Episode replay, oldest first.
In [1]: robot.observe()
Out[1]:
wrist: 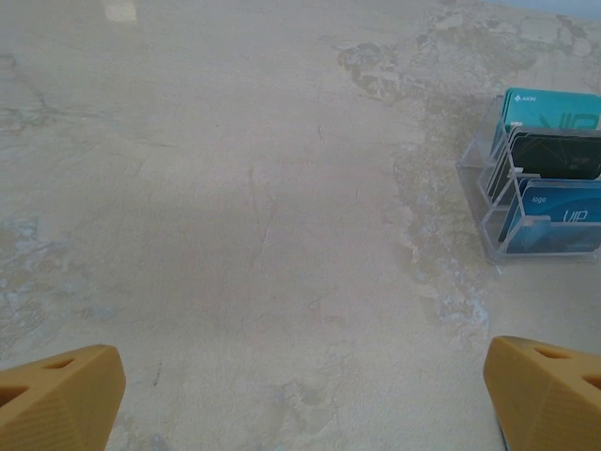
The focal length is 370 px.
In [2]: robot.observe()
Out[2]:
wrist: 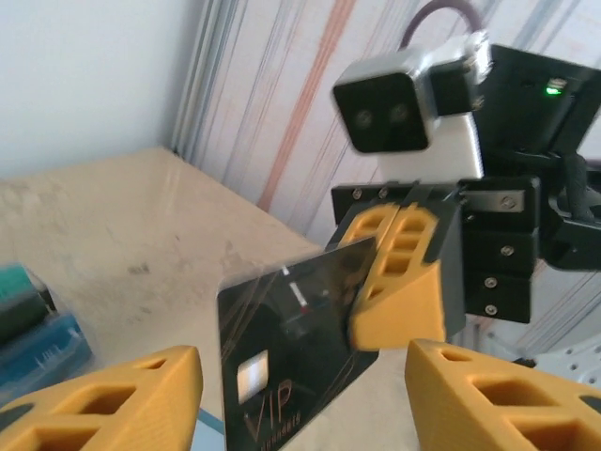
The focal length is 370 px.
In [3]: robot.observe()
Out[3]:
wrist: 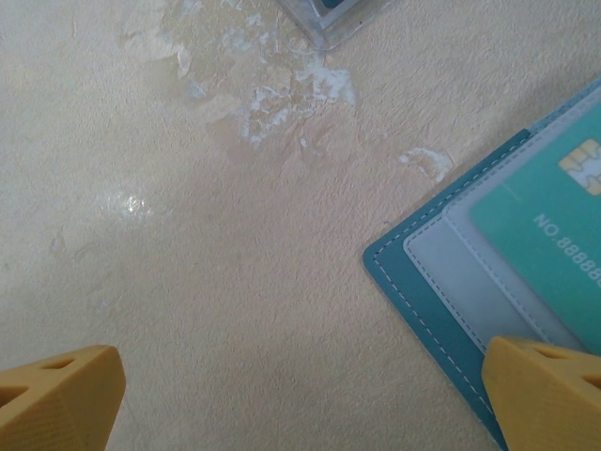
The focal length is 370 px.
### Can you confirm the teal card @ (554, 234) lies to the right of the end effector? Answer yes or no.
yes

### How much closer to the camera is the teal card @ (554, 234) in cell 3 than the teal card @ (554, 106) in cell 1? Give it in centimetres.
20.1 centimetres

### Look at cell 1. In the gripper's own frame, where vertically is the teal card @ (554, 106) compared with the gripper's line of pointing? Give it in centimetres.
2.9 centimetres up

